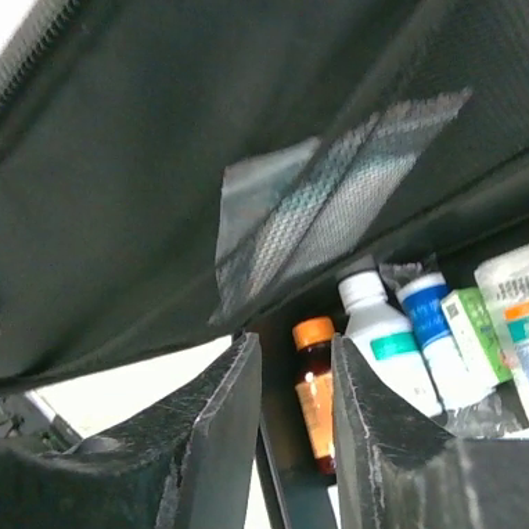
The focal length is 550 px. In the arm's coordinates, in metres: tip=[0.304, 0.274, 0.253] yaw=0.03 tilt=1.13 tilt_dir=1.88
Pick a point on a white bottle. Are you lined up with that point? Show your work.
White bottle: at (378, 330)
Going straight down, the gripper lands at: (480, 364)
Gap right in the picture ≈ -0.060 m
Gap up in the picture ≈ 0.022 m
Picture right, in the arm's axes = (cos(yaw), sin(yaw)) = (cos(0.03), sin(0.03)) = (1.000, 0.030)
Picture up, in the arm's axes = (-sin(yaw), cos(yaw)) = (-0.030, 1.000)
Move = gap right × picture right + gap up × picture up = -0.060 × (1.000, 0.030) + 0.022 × (-0.030, 1.000) = (-0.061, 0.020) m
New position = tip + move = (0.304, 0.274) + (-0.061, 0.020) = (0.243, 0.294) m
Distance to move = √((-0.061)² + 0.020²) = 0.064 m
Lined up (within 0.02 m)? 0.064 ≥ 0.02, so no
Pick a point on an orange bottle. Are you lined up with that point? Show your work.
Orange bottle: at (313, 334)
Going straight down, the gripper lands at: (480, 364)
Gap right in the picture ≈ -0.108 m
Gap up in the picture ≈ 0.021 m
Picture right, in the arm's axes = (cos(yaw), sin(yaw)) = (cos(0.03), sin(0.03)) = (1.000, 0.030)
Picture up, in the arm's axes = (-sin(yaw), cos(yaw)) = (-0.030, 1.000)
Move = gap right × picture right + gap up × picture up = -0.108 × (1.000, 0.030) + 0.021 × (-0.030, 1.000) = (-0.109, 0.018) m
New position = tip + move = (0.304, 0.274) + (-0.109, 0.018) = (0.195, 0.292) m
Distance to move = √((-0.109)² + 0.018²) = 0.110 m
Lined up (within 0.02 m)? 0.110 ≥ 0.02, so no
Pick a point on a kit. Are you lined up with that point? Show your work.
Kit: at (200, 130)
Going straight down, the gripper lands at: (480, 364)
Gap right in the picture ≈ -0.007 m
Gap up in the picture ≈ 0.052 m
Picture right, in the arm's axes = (cos(yaw), sin(yaw)) = (cos(0.03), sin(0.03)) = (1.000, 0.030)
Picture up, in the arm's axes = (-sin(yaw), cos(yaw)) = (-0.030, 1.000)
Move = gap right × picture right + gap up × picture up = -0.007 × (1.000, 0.030) + 0.052 × (-0.030, 1.000) = (-0.009, 0.052) m
New position = tip + move = (0.304, 0.274) + (-0.009, 0.052) = (0.295, 0.326) m
Distance to move = √((-0.009)² + 0.052²) = 0.053 m
Lined up (within 0.02 m)? 0.053 ≥ 0.02, so no
